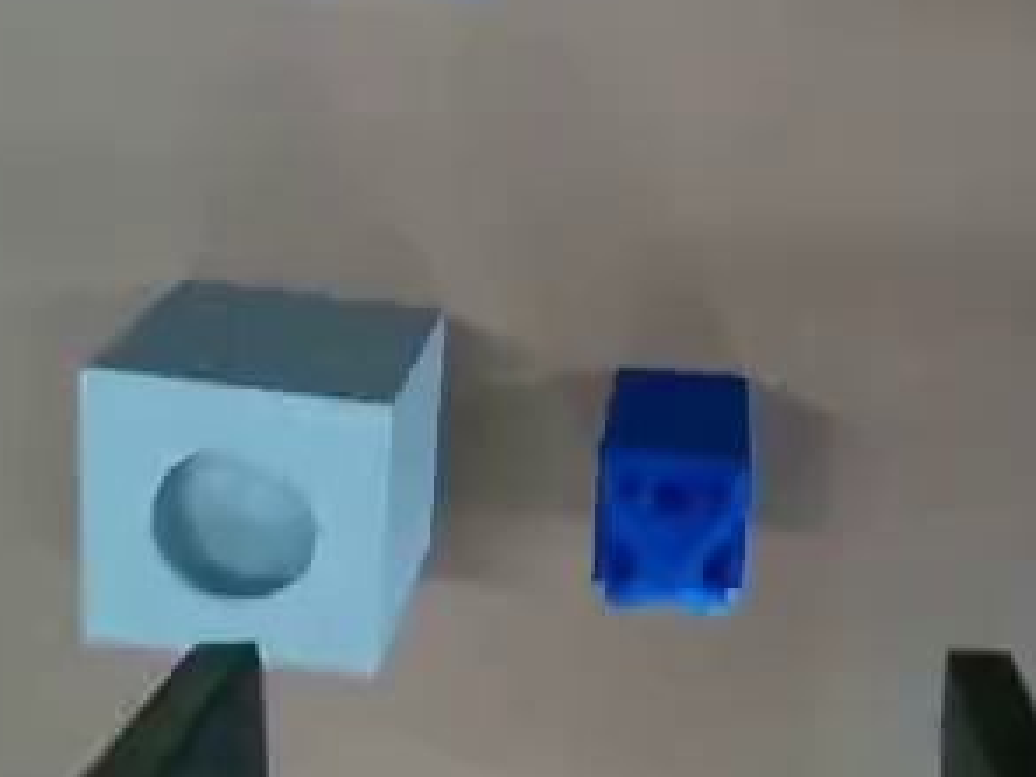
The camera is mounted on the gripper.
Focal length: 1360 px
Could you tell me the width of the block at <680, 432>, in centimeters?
4.4 cm
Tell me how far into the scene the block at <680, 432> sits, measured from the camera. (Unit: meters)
0.419 m
